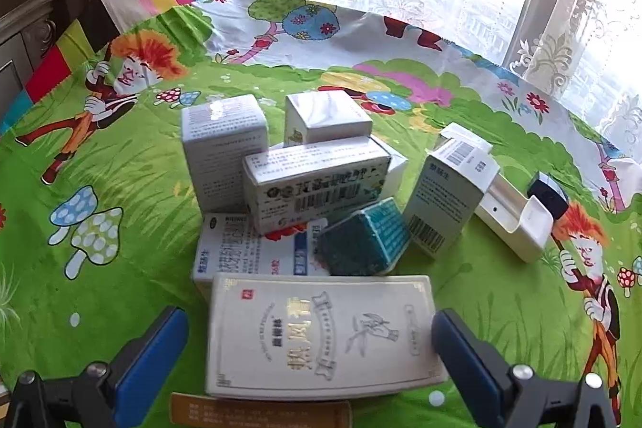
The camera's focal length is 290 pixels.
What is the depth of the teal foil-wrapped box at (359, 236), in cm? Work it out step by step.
Real size ≈ 2.9 cm
Edges: (349, 215), (379, 274)
Size in the image = √((379 - 349)² + (274 - 215)²) = 66 px
Depth = focal length × real size / size in the image = 290 × 2.9 / 66 = 12.7 cm
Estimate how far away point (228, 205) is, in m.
0.157
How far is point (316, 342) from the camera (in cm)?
10.5
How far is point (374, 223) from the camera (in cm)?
12.7
